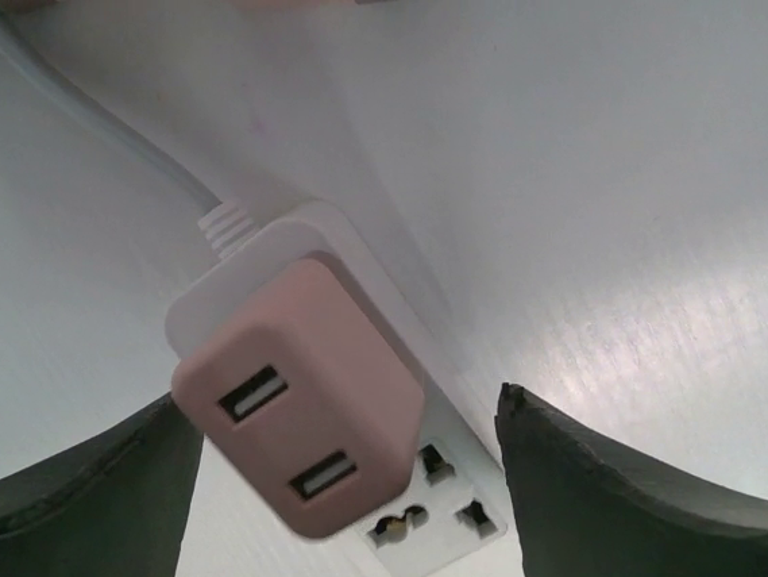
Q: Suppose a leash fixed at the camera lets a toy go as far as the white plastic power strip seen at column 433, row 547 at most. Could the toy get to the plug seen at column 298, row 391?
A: yes
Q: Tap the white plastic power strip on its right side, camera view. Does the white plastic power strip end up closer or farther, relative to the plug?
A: closer
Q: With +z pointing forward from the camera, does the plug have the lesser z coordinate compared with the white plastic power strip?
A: yes
